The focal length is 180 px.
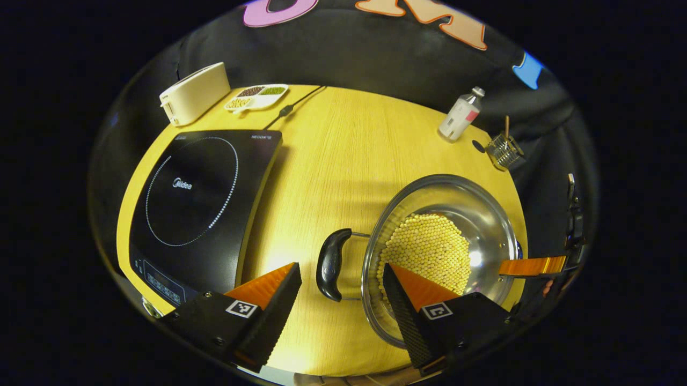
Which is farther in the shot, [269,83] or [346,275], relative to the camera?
[269,83]

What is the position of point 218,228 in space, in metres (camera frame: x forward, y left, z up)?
(0.158, 0.148, -0.043)

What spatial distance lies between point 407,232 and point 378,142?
0.20m

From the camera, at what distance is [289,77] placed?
0.38 metres

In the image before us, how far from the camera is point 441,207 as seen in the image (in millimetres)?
231

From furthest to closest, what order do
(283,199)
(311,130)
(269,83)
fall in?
(269,83) → (311,130) → (283,199)

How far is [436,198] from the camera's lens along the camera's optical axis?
0.727 feet

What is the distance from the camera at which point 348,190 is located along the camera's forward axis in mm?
260

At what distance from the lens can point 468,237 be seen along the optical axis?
0.22 m

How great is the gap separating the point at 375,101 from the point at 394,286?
0.47 metres

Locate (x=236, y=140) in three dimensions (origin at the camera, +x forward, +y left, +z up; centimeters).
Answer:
(22.1, 17.2, 10.1)

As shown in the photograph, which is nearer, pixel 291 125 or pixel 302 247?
pixel 302 247

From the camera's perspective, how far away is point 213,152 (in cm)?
20.4

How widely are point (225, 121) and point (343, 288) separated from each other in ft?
1.51

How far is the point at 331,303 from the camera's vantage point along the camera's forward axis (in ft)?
0.59

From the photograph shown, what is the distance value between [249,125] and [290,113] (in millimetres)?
99

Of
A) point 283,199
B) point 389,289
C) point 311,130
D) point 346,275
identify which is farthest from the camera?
point 311,130

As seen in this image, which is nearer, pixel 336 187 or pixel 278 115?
pixel 336 187

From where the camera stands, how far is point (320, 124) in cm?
32.5

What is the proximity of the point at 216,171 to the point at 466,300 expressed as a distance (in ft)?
0.99

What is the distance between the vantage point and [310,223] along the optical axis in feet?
0.75

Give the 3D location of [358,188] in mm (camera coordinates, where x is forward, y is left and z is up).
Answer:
(264, -22, 12)

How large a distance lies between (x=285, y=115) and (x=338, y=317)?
409mm
